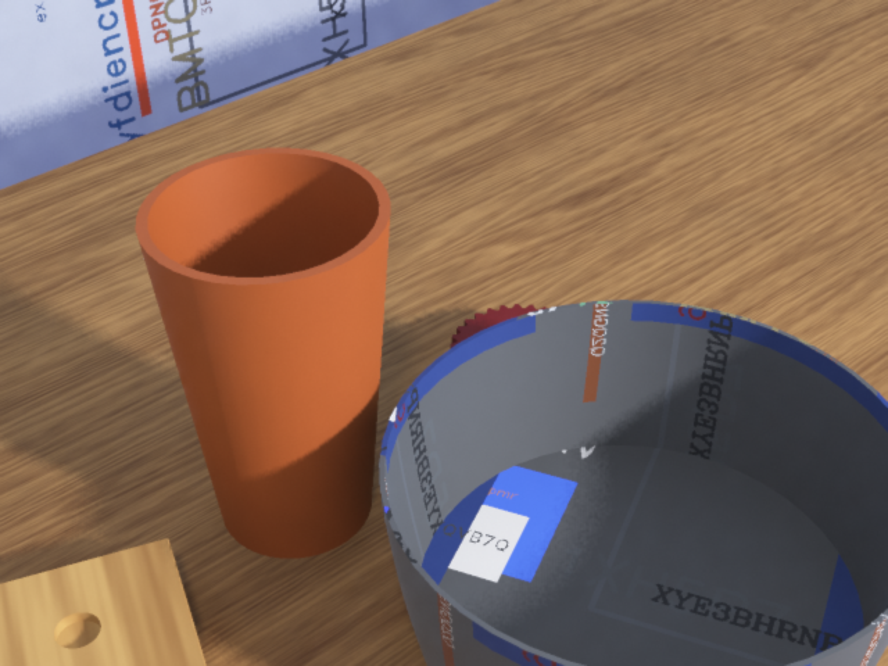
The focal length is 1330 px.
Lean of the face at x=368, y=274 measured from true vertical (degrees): 5 deg
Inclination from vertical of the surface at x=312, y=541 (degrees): 5 deg
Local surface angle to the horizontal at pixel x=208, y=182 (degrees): 85 deg
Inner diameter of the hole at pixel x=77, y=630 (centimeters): 1.2 cm
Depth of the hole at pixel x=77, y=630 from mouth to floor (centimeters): 0.3 cm
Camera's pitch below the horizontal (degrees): 38 deg
